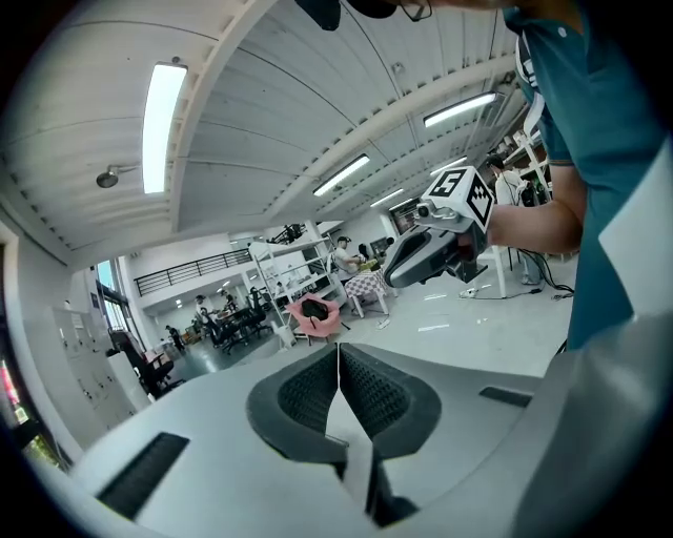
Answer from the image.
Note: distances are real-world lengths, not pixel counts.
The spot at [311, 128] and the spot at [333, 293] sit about 22 feet from each other.
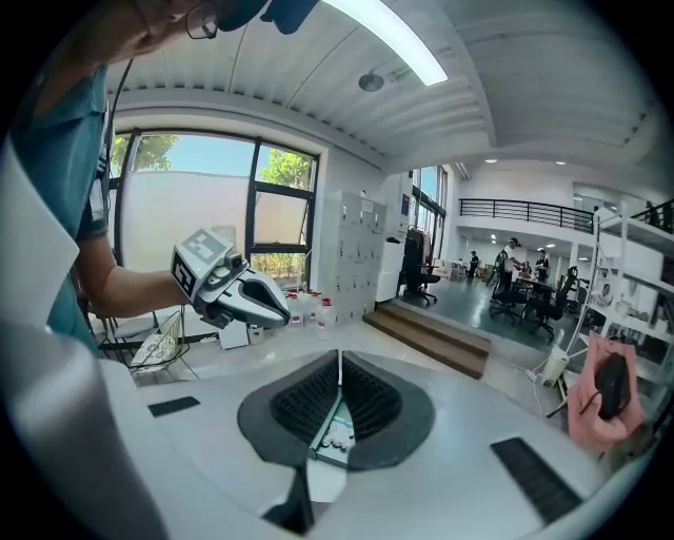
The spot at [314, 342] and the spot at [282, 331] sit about 3 feet from each other.
